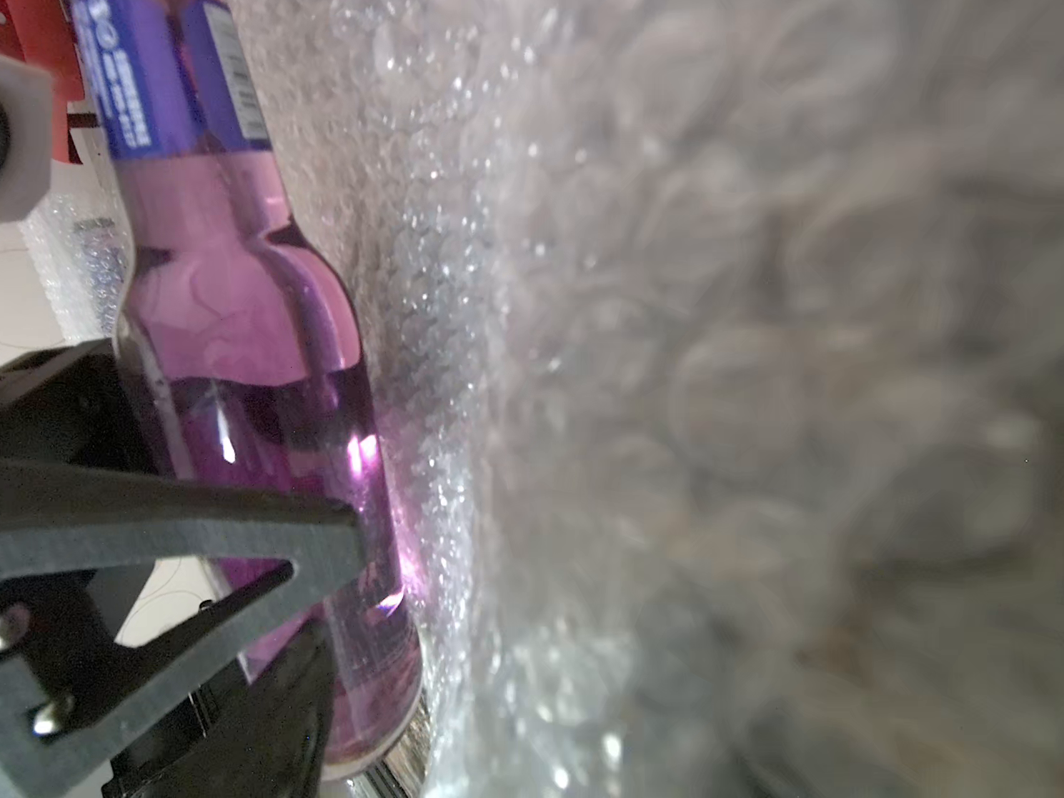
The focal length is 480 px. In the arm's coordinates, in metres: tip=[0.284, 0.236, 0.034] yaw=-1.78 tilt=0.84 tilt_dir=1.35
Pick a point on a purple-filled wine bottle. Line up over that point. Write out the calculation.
Purple-filled wine bottle: at (191, 126)
Where the gripper would land: (566, 569)
Gap right in the image ≈ -0.071 m
Gap up in the image ≈ 0.085 m
Image right, in the arm's axes = (cos(yaw), sin(yaw)) = (cos(-1.78), sin(-1.78)) = (-0.208, -0.978)
Image up, in the arm's axes = (-sin(yaw), cos(yaw)) = (0.978, -0.208)
Move = gap right × image right + gap up × image up = -0.071 × (-0.208, -0.978) + 0.085 × (0.978, -0.208) = (0.098, 0.052) m
Goal = tip + move = (0.284, 0.236) + (0.098, 0.052) = (0.382, 0.288) m
Distance to move = √(0.098² + 0.052²) = 0.111 m
Lined up before the move (within 0.02 m)? 0.111 ≥ 0.02, so no
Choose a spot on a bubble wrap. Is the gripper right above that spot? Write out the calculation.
Bubble wrap: at (734, 213)
Where the gripper would land: (566, 569)
Gap right in the image ≈ 0.020 m
Gap up in the image ≈ 0.077 m
Image right, in the arm's axes = (cos(yaw), sin(yaw)) = (cos(-1.78), sin(-1.78)) = (-0.208, -0.978)
Image up, in the arm's axes = (-sin(yaw), cos(yaw)) = (0.978, -0.208)
Move = gap right × image right + gap up × image up = 0.020 × (-0.208, -0.978) + 0.077 × (0.978, -0.208) = (0.071, -0.036) m
Goal = tip + move = (0.284, 0.236) + (0.071, -0.036) = (0.355, 0.200) m
Distance to move = √(0.071² + (-0.036)²) = 0.080 m
Lined up (within 0.02 m)? 0.080 ≥ 0.02, so no
